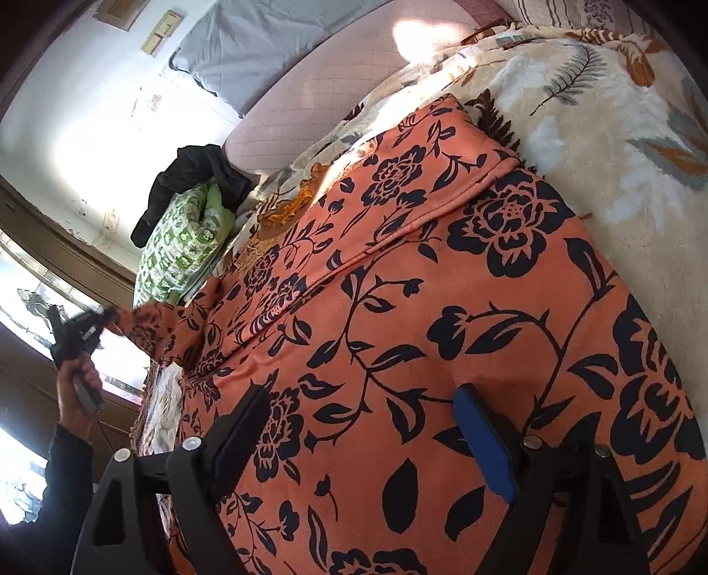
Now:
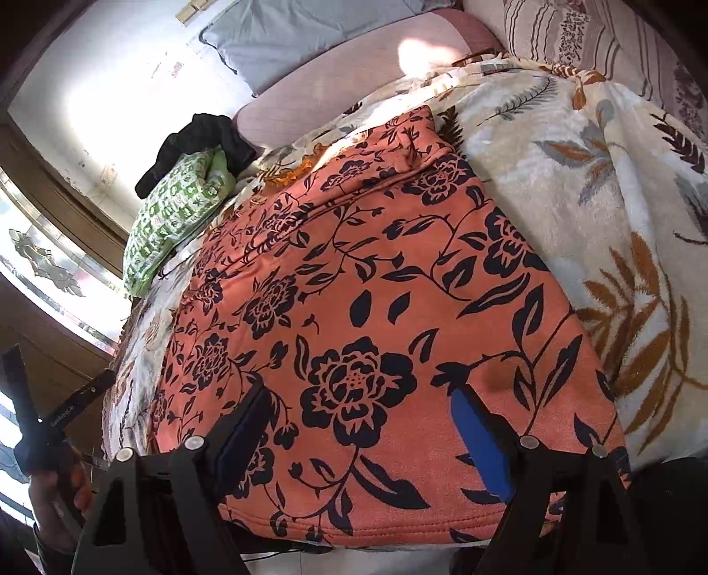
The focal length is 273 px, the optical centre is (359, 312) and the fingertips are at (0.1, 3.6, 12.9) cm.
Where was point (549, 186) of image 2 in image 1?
[691, 239]
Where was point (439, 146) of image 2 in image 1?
[499, 156]
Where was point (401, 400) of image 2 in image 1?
out of view
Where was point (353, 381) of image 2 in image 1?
out of view
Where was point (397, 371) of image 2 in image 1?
out of view
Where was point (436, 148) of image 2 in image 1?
[495, 160]
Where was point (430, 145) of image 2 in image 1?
[483, 154]
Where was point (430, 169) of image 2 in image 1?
[487, 195]
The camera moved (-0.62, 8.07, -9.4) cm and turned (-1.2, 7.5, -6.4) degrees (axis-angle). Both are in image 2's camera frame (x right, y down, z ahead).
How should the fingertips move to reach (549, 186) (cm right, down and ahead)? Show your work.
Same point in image 1: (691, 239)
Lens distortion: too large to triangulate
Estimated depth ~ 16.2 cm
Right of the camera ~ 15.2 cm
Down from the camera ~ -10.1 cm
Offset = (right, down, depth) - fingertips = (15.2, -10.1, 16.2) - (0.1, 3.6, 12.9) = (15.1, -13.7, 3.3) cm
Would closing now pinch that exact spot? no
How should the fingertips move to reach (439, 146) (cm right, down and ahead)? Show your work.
Same point in image 1: (499, 156)
Lens distortion: too large to triangulate
Estimated depth ~ 23.4 cm
Right of the camera ~ 8.3 cm
Down from the camera ~ -17.1 cm
Offset = (right, down, depth) - fingertips = (8.3, -17.1, 23.4) - (0.1, 3.6, 12.9) = (8.2, -20.7, 10.5) cm
Would closing now pinch that exact spot? no
